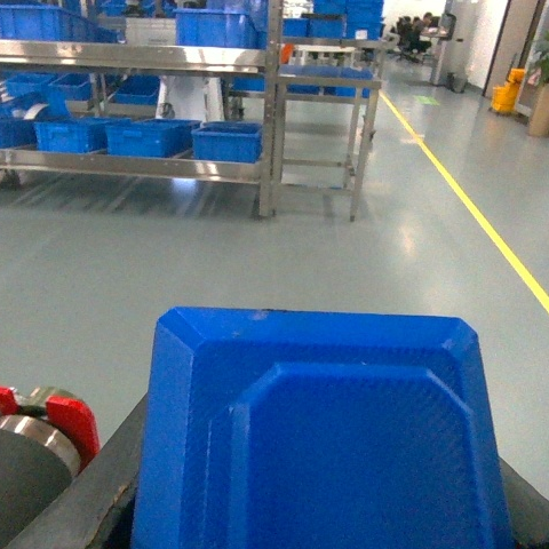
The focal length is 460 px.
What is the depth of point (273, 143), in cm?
260.3
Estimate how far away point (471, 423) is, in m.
0.06
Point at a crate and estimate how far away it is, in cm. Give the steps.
Pixel: (200, 28)
Endpoints: (177, 26), (254, 30)
Apparent size = √((254 − 177)² + (30 − 26)²) = 77 px
Physical size ≈ 37.7 cm
Depth = focal length × physical size ÷ apparent size = 460 × 37.7 ÷ 77 = 225.2 cm
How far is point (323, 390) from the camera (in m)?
0.06
